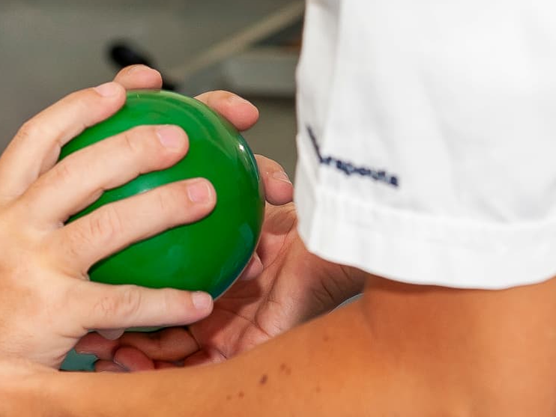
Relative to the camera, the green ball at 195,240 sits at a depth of 111.0 centimetres.
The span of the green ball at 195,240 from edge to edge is 11.6 centimetres.
